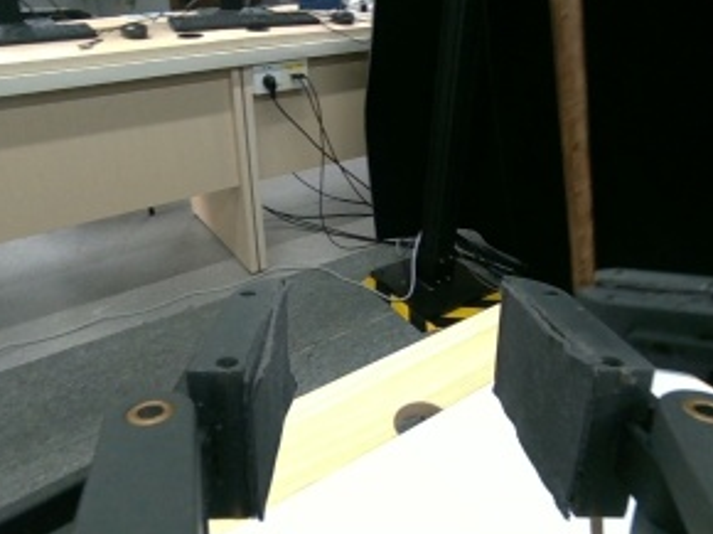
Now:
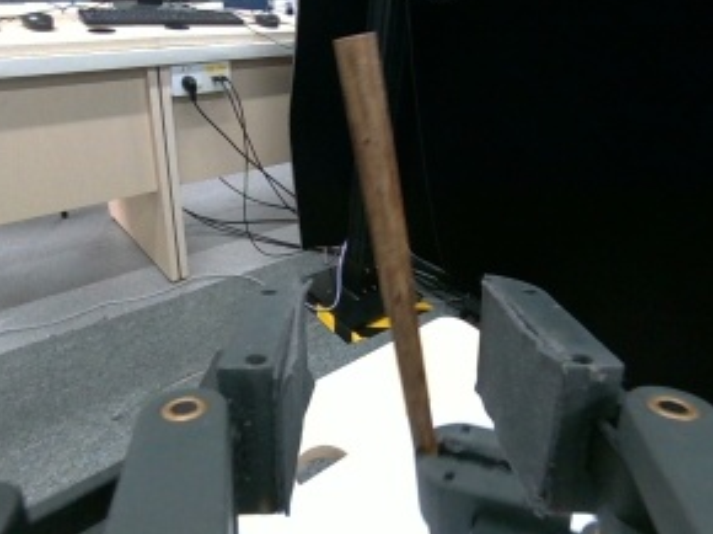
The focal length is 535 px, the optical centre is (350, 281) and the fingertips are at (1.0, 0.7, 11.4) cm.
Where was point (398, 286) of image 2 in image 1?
[577, 137]
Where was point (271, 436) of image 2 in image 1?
[503, 232]
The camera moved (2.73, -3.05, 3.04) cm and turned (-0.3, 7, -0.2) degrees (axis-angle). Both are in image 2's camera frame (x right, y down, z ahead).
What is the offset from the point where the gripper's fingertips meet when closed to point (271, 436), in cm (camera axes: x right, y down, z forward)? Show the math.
Same point in image 1: (503, 232)
Lens distortion: small
With the camera's turn undone = (503, 232) rotated by (0.3, -7, 0.2) degrees = (435, 231)
Disparity in y = 231 − 436 = -205 px
Pixels from centre = 231 − 281 = -50 px
Depth = (focal length × move down − pixels from centre × move ahead) / disparity = (535 × (-3.05) − (-50) × 3.04) / (-205) = (-1631.75 − (-152)) / (-205) = -1479.75 / (-205) = 7.2 cm
Right of the camera = (x − centre x) × depth / focal length = (271 − 350) × 7.2 / 535 = -1.1 cm
Down from the camera = (y − centre y) × depth / focal length = (436 − 281) × 7.2 / 535 = 2.1 cm
Offset = (right, down, depth) − fingertips = (-1.1, 2.1, 7.2) − (1.0, 0.7, 11.4) = (-2.1, 1.4, -4.2) cm
Between the fingers? maybe
